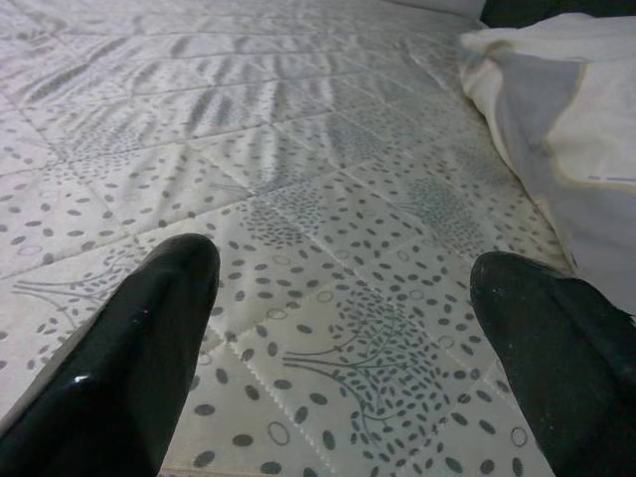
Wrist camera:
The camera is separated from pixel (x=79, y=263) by 23.9 cm.
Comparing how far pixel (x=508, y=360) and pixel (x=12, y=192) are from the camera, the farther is pixel (x=12, y=192).
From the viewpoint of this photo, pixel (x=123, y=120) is 37.6 cm away.
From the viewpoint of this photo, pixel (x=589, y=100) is 37.6 cm away.
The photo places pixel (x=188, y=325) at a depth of 8.1 cm.
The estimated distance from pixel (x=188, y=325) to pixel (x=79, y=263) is 19.7 cm.
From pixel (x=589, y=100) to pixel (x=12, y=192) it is 48.3 cm.
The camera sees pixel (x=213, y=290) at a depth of 9.9 cm.
